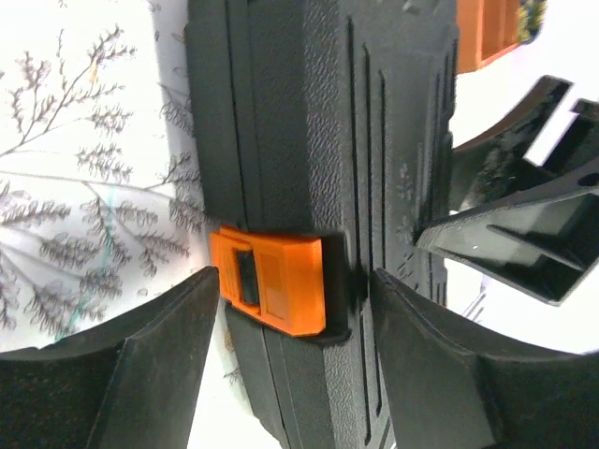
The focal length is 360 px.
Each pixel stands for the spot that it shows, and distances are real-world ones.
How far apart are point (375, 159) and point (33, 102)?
111 mm

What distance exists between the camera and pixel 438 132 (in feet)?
0.606

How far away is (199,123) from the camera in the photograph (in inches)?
5.49

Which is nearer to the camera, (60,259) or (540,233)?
(60,259)

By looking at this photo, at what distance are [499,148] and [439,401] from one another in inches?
7.42

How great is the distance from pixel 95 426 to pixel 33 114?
89 mm

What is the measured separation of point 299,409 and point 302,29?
14.5 centimetres

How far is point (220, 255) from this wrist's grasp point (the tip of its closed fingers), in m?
0.031

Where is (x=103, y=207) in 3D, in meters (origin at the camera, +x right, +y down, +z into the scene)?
(-0.068, -0.008, 0.124)

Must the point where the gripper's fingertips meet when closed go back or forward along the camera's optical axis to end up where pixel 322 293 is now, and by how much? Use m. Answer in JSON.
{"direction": "back", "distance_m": 0.020}

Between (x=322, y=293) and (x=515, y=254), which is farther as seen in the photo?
(x=515, y=254)

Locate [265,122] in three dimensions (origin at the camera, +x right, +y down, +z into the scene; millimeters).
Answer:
(-12, -35, 120)

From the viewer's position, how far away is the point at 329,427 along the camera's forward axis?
147mm

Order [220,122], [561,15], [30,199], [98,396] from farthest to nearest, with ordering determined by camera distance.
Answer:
[561,15] > [220,122] > [30,199] > [98,396]

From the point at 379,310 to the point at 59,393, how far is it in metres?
0.102

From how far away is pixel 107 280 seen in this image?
0.128 meters

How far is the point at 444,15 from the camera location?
17.2cm

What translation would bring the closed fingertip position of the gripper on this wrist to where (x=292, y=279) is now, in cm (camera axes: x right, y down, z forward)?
(0.1, -0.2, -2.5)

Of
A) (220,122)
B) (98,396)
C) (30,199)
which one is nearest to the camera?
(98,396)

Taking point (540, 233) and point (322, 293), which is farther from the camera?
point (540, 233)

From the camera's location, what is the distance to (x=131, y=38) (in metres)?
0.123

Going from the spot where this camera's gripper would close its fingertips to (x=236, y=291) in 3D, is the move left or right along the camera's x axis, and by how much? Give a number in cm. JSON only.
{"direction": "left", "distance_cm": 2.3}

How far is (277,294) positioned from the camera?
0.429 ft

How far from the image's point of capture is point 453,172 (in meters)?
0.228

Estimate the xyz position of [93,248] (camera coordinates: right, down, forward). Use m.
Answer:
(-0.071, 0.006, 0.123)

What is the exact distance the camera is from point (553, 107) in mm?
209

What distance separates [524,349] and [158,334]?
8.0 centimetres
